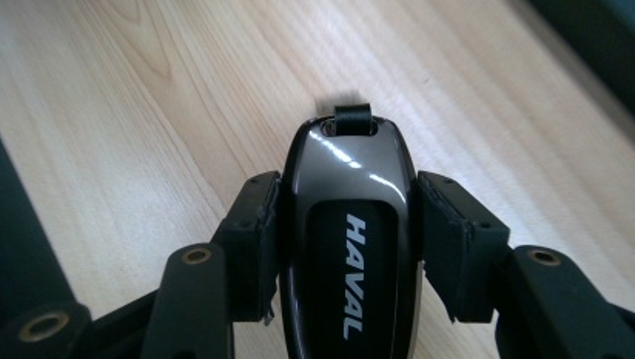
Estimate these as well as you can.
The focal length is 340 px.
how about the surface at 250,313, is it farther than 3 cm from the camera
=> Yes
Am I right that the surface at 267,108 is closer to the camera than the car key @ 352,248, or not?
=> No
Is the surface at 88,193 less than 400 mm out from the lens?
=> Yes
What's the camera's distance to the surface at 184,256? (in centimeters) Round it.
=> Maybe 7 cm.
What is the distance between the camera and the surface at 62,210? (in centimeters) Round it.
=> Estimated at 18 cm.
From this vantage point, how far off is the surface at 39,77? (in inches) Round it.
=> 7 in or so.
